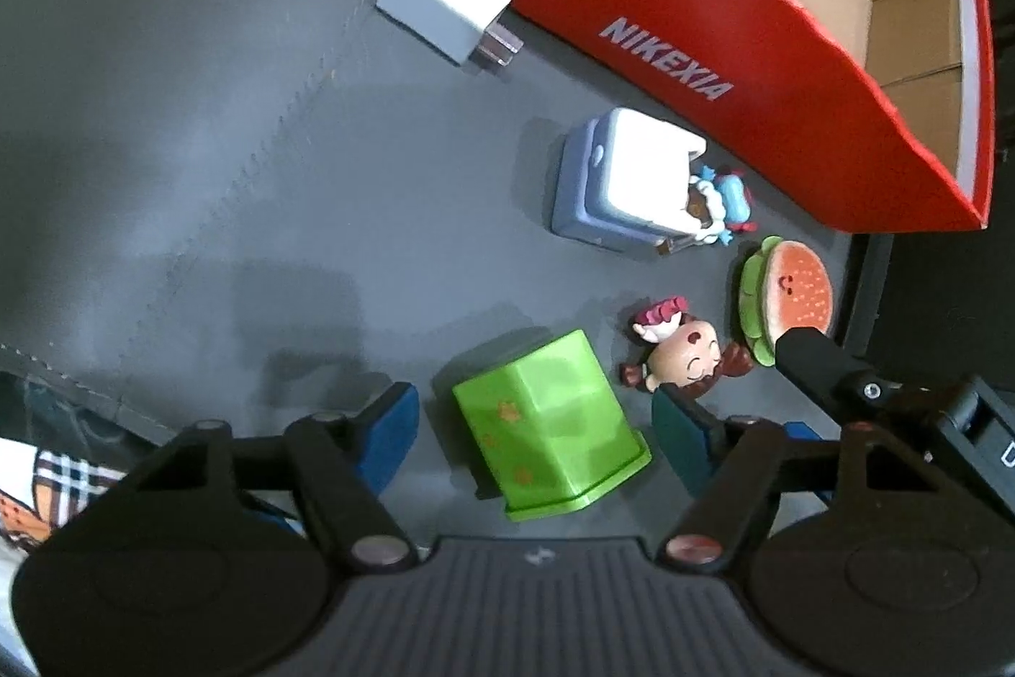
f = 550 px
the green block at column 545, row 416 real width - 5.0cm
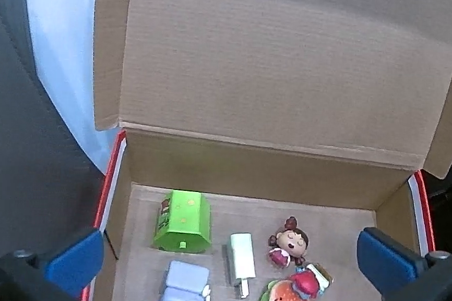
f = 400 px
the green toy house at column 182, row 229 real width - 5.4cm
